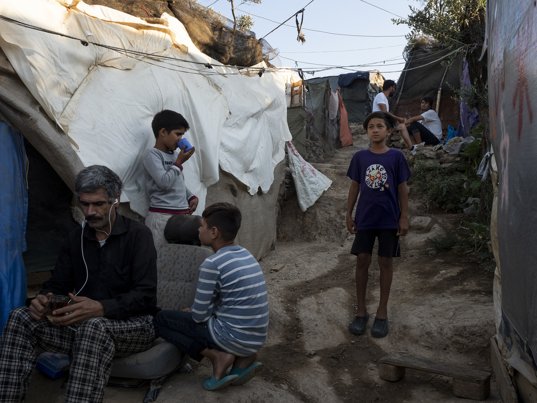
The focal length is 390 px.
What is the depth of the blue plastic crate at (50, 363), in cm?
237.7
